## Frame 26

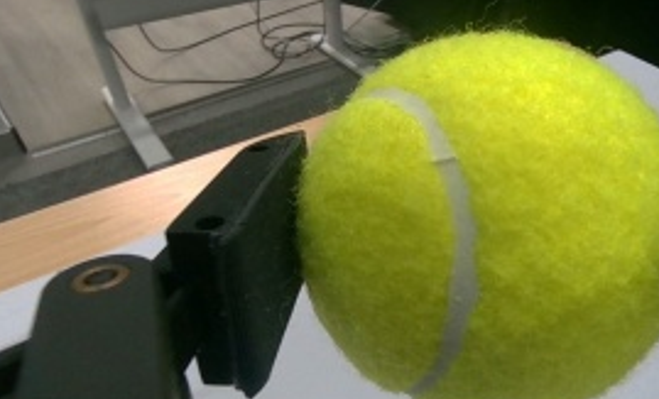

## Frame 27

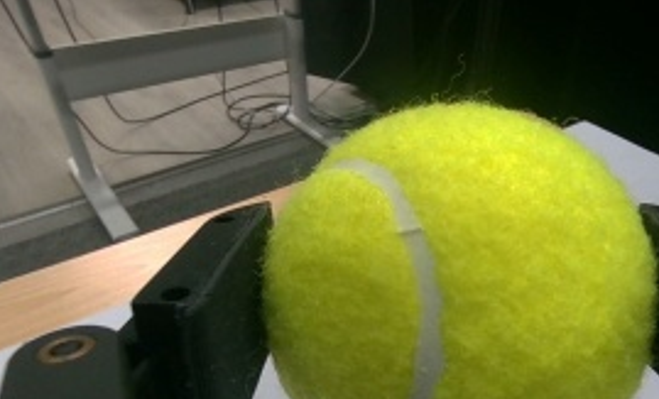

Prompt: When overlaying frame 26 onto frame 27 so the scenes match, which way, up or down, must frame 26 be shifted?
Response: down

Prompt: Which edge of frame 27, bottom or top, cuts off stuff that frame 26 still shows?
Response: bottom

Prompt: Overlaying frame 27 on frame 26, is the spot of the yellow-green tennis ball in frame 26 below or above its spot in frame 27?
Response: above

